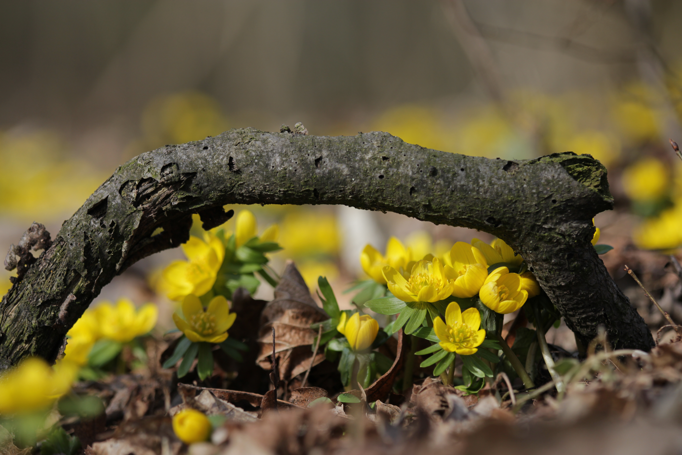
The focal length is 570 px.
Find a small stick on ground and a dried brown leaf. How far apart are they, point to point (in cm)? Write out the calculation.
Small stick on ground: pixel (313, 357), depth ≈ 31.2 cm
Dried brown leaf: pixel (290, 326), depth ≈ 33.3 cm
Difference in the image plane ≈ 2.0 cm
Depth difference = 33.3 − 31.2 = 2.1 cm
Distance = √(difference in the image plane² + depth difference²) = √(2.0² + 2.1²) = 2.9 cm
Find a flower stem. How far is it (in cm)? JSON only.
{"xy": [548, 353], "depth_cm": 27.1}
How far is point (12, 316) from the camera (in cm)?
28.5
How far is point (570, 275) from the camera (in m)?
0.26
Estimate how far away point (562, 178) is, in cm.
24.9
